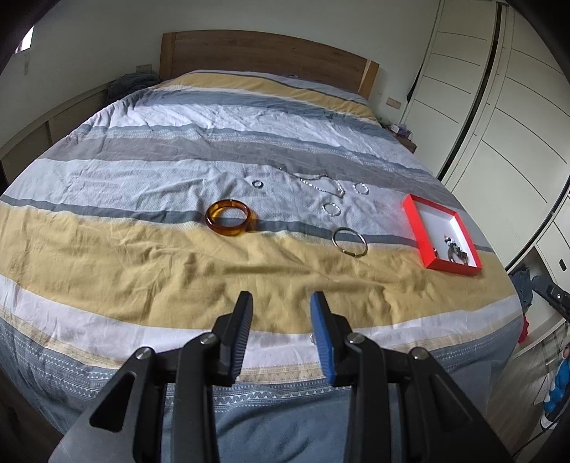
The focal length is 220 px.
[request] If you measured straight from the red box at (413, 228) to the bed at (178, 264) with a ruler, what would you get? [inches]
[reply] ~19.0 in
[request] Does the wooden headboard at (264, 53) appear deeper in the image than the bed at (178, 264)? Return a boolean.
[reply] True
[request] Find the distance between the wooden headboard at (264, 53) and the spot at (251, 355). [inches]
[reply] ~75.5 in
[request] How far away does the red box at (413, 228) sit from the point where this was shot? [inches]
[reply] ~17.5 in
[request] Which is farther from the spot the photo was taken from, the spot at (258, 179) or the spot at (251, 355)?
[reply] The spot at (258, 179)
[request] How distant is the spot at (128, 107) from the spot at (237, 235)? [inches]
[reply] ~40.2 in
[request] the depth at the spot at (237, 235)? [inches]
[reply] ~13.1 in
